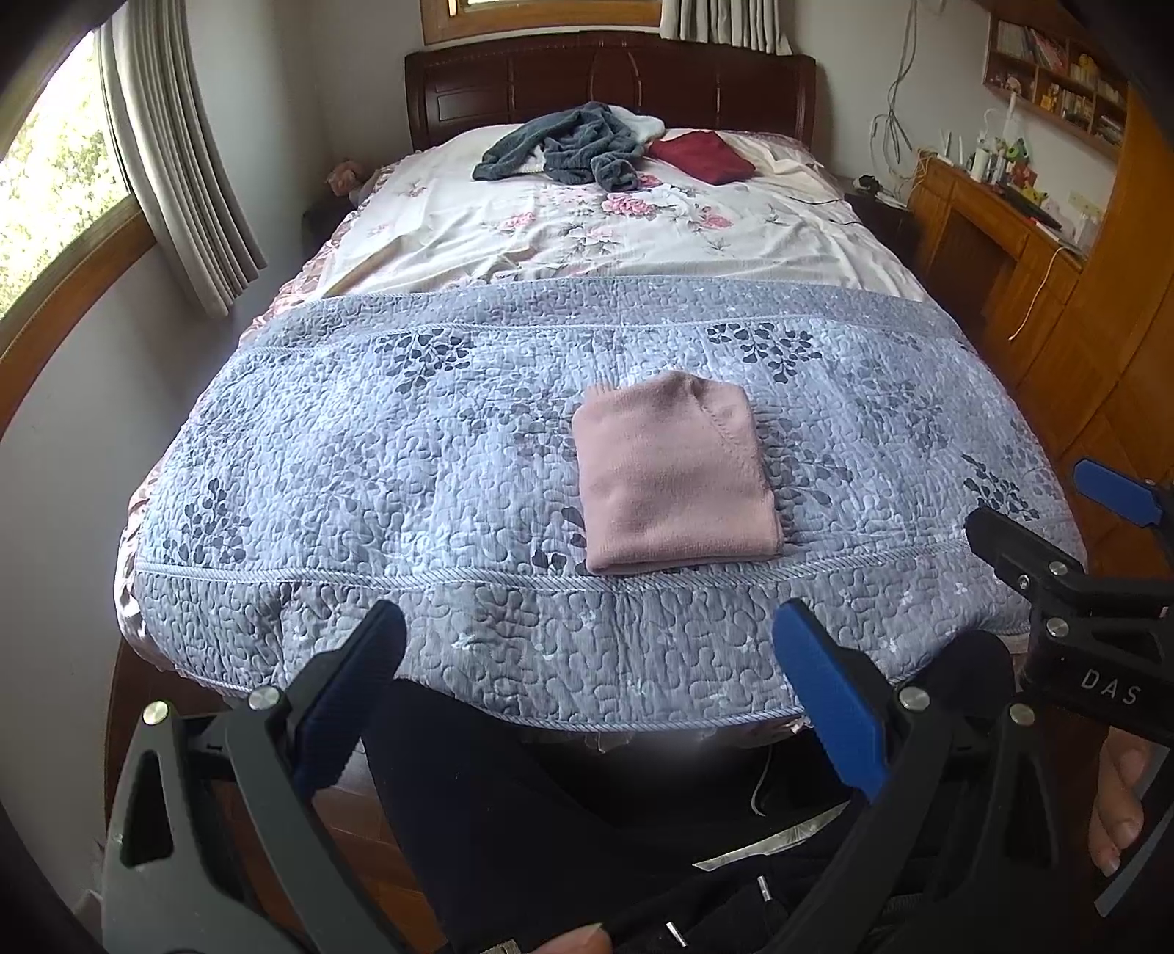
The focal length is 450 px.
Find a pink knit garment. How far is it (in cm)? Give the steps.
Pixel: (674, 488)
Endpoints: (579, 481), (760, 459)
Span in the image = √((760 − 579)² + (481 − 459)²) = 182 px
Physical span ≈ 21.6 cm
Depth = focal length × physical span ÷ span in the image = 450 × 21.6 ÷ 182 = 53.4 cm
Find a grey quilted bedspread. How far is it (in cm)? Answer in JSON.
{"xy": [385, 445], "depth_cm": 58.9}
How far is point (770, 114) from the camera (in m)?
1.367
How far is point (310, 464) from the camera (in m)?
0.560
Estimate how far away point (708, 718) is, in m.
0.402
